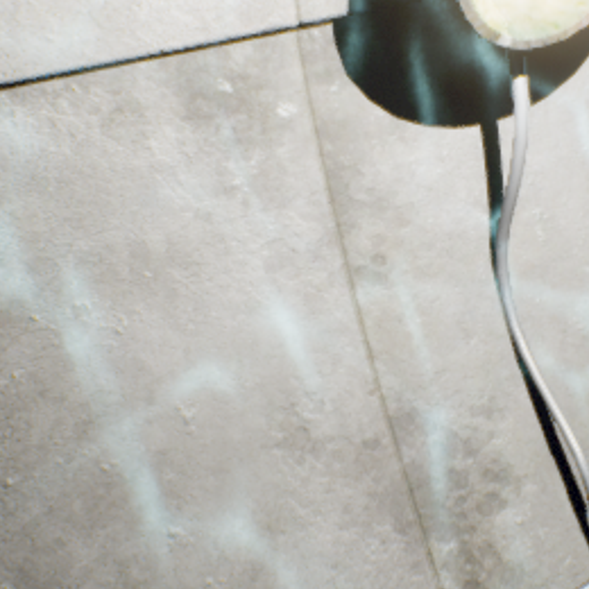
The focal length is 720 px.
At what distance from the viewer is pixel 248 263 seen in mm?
2523

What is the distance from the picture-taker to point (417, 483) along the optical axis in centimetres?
264

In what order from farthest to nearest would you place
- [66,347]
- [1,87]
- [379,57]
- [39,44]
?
[66,347] → [379,57] → [1,87] → [39,44]

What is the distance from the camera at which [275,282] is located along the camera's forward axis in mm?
2553

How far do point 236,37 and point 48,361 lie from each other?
3.94ft

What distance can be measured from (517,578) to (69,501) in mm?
1545

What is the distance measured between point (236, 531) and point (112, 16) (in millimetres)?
1683

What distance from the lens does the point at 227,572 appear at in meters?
2.59

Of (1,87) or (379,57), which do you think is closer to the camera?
(1,87)

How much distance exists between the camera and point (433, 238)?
259cm

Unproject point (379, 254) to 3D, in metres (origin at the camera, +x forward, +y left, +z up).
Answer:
(2.58, -0.32, 0.15)

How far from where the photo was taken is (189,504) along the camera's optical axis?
261 cm

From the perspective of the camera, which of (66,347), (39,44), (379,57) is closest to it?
(39,44)

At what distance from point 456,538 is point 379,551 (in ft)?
0.92

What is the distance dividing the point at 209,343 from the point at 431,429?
0.85m

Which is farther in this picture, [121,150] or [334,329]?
[334,329]

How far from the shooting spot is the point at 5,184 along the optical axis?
7.59 feet

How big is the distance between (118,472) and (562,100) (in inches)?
79.1

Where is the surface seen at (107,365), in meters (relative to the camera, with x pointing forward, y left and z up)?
(2.55, 0.58, -0.22)

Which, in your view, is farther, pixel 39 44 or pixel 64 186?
pixel 64 186

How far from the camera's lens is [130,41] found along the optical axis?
2.03 m

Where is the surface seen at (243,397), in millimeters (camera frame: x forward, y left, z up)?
(2609, 150, -344)

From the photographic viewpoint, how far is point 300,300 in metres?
2.58
